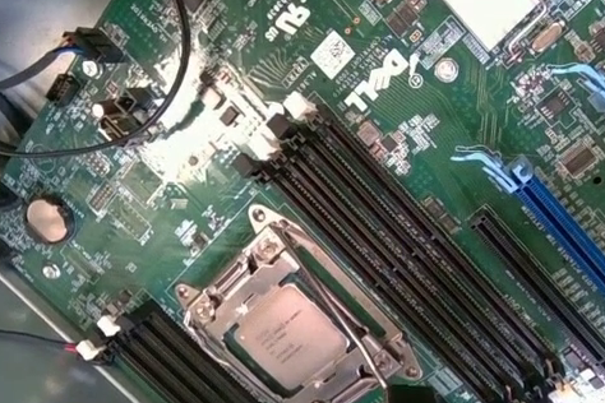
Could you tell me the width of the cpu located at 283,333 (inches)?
Approximately 1.6 in.

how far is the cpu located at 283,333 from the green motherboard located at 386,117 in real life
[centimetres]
Best guess: 10.1 cm.

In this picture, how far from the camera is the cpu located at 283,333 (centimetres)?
22.1 cm from the camera.

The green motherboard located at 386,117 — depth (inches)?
Somewhere near 7.4 in.

